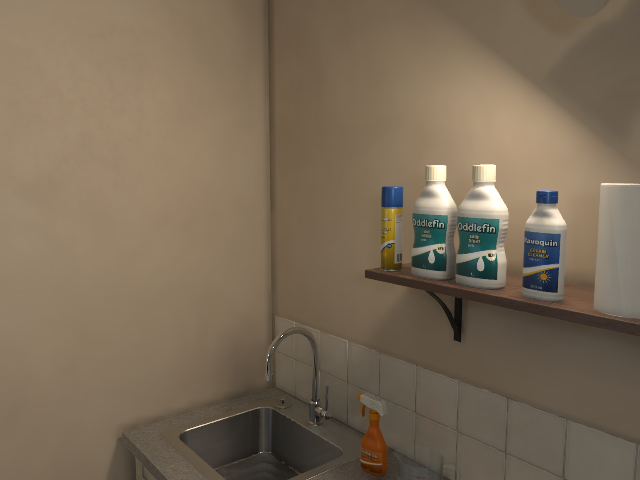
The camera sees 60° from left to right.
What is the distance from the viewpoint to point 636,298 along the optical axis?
945 mm

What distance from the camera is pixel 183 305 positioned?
199.1 cm

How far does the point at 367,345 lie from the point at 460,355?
1.224 ft

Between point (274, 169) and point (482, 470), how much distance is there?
1272 mm

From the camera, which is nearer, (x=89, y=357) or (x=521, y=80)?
(x=521, y=80)

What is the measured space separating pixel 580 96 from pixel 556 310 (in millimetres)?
495

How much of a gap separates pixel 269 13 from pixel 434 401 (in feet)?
4.96

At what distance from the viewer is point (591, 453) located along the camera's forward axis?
1.24 meters

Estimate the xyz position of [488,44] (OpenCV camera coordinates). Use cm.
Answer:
(41.9, -48.7, 136.9)

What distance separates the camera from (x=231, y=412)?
200.4 centimetres

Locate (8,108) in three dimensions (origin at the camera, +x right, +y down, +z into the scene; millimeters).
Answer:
(-899, -379, 1587)

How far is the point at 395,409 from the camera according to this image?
1.72 meters

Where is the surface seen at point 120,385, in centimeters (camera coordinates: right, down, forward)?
(-67.9, 49.5, 187.2)

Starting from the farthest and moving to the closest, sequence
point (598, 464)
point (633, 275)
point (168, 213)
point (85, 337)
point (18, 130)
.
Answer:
1. point (168, 213)
2. point (85, 337)
3. point (18, 130)
4. point (598, 464)
5. point (633, 275)

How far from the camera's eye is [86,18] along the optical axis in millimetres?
1696

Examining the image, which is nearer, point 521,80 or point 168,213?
point 521,80

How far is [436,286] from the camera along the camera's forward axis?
4.095 ft

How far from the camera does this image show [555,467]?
1.31 meters

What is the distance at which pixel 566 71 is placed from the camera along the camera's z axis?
1222mm

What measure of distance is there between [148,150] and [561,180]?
1291 millimetres

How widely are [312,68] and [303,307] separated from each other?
86.4 centimetres

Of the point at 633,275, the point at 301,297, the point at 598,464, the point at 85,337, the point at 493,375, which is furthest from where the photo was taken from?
the point at 301,297
